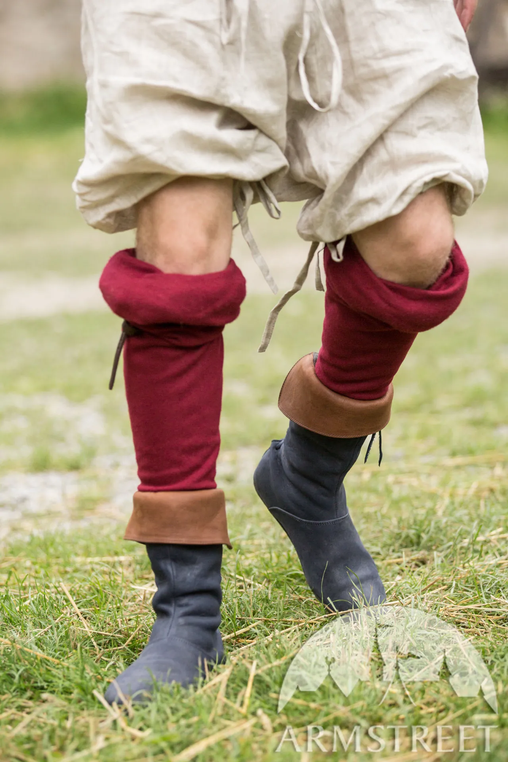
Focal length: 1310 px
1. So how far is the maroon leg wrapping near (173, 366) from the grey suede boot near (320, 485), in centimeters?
About 29.6 centimeters, straight-line.
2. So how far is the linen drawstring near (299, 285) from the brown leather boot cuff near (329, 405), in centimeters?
About 14.7 centimeters, straight-line.
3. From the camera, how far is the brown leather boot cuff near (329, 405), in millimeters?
1559 millimeters.
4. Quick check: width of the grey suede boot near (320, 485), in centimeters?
Around 10.3 centimeters, I'd say.
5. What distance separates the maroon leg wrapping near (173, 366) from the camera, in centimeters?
The depth is 139.7 centimeters.
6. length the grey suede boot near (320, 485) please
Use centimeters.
It measures roughly 31.1 centimeters.
